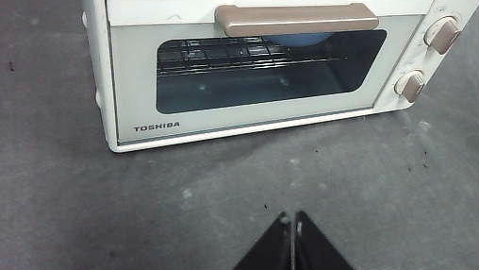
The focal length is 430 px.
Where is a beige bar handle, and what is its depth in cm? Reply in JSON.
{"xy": [239, 22], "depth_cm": 30.6}
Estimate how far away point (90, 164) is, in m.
0.414
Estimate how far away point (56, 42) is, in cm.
50.5
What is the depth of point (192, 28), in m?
0.324
